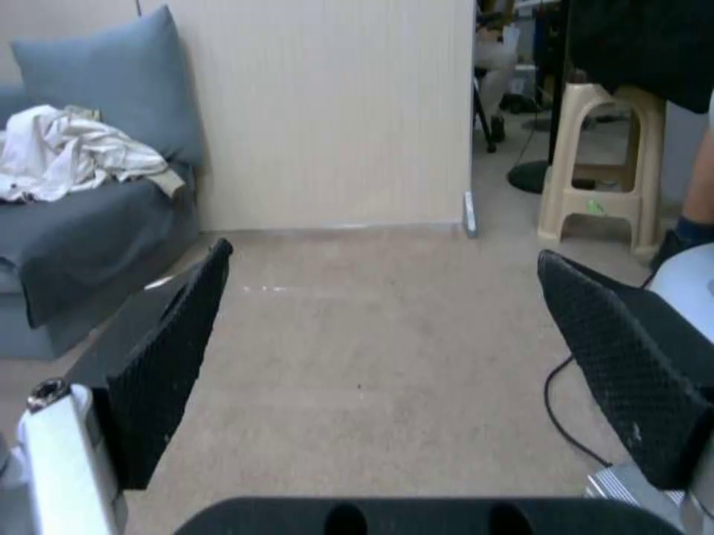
<question>Length of the straight line joining point (620, 180) and point (515, 88)? Give it in m. Use a full sentence.</question>
<answer>The real-world distance between point (620, 180) and point (515, 88) is approximately 2.37 m.</answer>
<question>Length of the straight line joining point (189, 44) and point (292, 221)? Give it in m. Use a full sentence.</question>
<answer>The real-world distance between point (189, 44) and point (292, 221) is approximately 0.66 m.</answer>
<question>Length of the straight line joining point (506, 102) and point (164, 212)? Give it in m. Use a full sentence.</question>
<answer>The real-world distance between point (506, 102) and point (164, 212) is approximately 3.07 m.</answer>
<question>Between point (164, 212) and point (506, 102), what's closest to the camera? Use a full sentence.</question>
<answer>Checking point (164, 212) against point (506, 102), the one with less depth is point (164, 212).</answer>
<question>Who is nearer to the camera, point (515, 88) or point (189, 44)? Use a full sentence.</question>
<answer>When point (515, 88) and point (189, 44) are compared by distance to the camera, the closer is point (189, 44).</answer>
<question>I want to know how far point (218, 65) is from the camera. Give it in m. Use a full sentence.</question>
<answer>In camera coordinates, point (218, 65) has a depth of 1.44 m.</answer>
<question>At what distance from the camera does point (620, 180) appear? Give it in m. Use a full sentence.</question>
<answer>The z-distance from the camera to point (620, 180) is 1.38 m.</answer>
